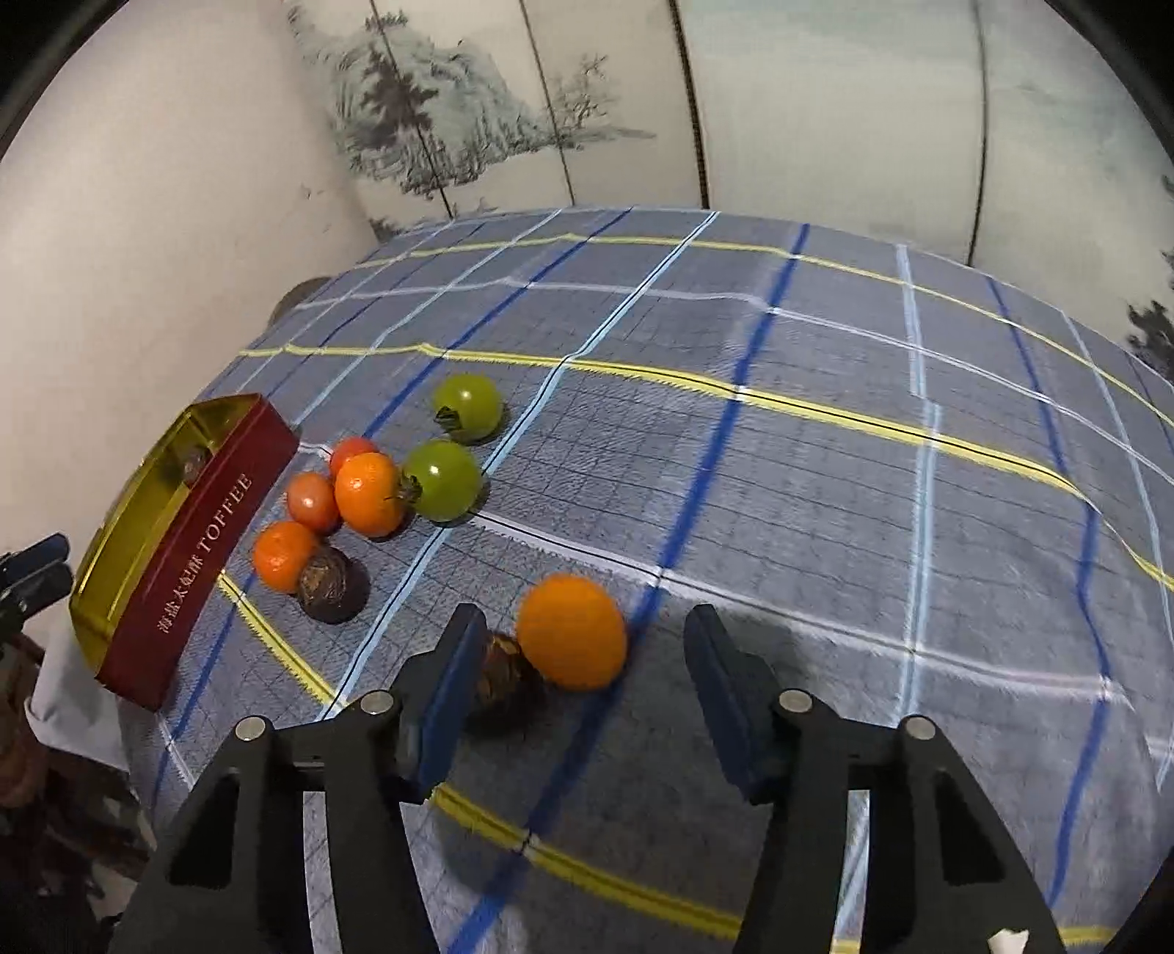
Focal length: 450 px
The physical width of the orange at (572, 637) comes out to 32 millimetres.
Along the camera's viewing axis, the orange at (572, 637) is 131 millimetres out.
